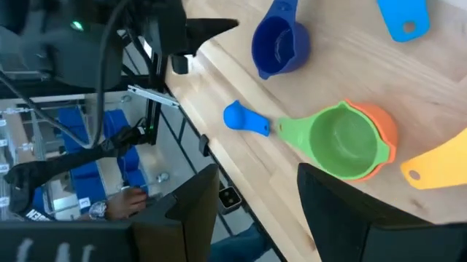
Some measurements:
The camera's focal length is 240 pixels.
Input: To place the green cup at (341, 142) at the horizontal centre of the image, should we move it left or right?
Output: left
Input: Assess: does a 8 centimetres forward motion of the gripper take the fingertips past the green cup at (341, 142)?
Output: No.
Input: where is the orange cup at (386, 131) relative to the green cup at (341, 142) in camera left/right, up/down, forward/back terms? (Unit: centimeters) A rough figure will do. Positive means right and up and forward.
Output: [+1, +1, -7]
